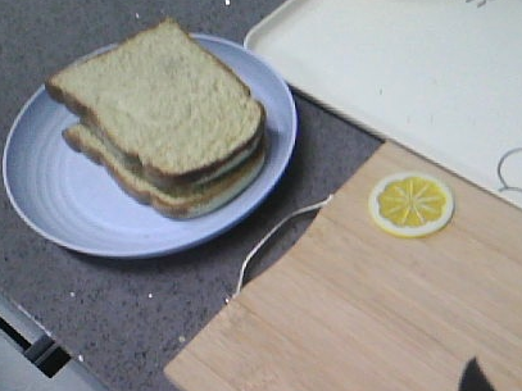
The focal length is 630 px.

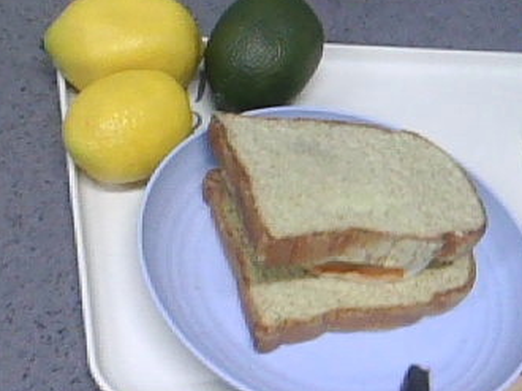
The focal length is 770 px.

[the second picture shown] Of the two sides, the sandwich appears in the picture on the right.
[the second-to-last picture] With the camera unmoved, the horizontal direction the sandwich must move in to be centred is right.
